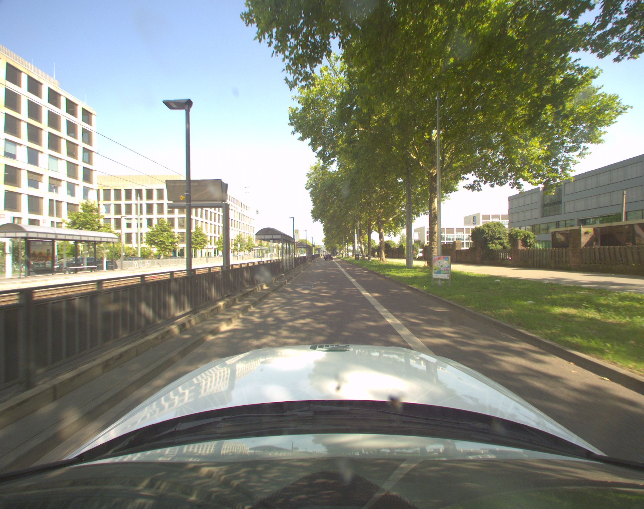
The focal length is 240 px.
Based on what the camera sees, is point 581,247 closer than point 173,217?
Yes

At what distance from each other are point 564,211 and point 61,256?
249ft

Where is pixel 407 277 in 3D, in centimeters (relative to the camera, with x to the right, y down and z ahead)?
(435, 129, 1295)

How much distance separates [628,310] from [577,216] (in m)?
61.1

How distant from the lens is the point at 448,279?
11395 millimetres

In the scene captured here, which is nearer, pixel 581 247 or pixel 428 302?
pixel 428 302

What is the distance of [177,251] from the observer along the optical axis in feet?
141

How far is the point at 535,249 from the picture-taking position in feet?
58.2

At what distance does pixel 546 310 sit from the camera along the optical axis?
5.62 meters

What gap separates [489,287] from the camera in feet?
28.8

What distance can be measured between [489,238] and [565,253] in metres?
7.33

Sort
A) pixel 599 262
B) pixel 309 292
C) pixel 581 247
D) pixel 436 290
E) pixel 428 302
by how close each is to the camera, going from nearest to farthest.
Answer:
pixel 428 302 < pixel 436 290 < pixel 309 292 < pixel 599 262 < pixel 581 247

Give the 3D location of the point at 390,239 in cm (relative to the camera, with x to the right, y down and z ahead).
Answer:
(1649, -332, 6165)

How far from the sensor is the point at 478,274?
1399 cm

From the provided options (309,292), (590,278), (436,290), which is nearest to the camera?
(436,290)

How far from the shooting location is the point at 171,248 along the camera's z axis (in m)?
42.4

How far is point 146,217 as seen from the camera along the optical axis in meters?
61.6

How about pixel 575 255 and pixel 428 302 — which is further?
pixel 575 255

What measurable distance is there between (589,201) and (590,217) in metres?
2.92

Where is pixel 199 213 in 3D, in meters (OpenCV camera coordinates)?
(-35.68, -10.92, 67.53)

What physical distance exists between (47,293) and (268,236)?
10438 mm

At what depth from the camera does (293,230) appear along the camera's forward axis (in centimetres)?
2233

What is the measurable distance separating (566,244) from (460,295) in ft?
52.1
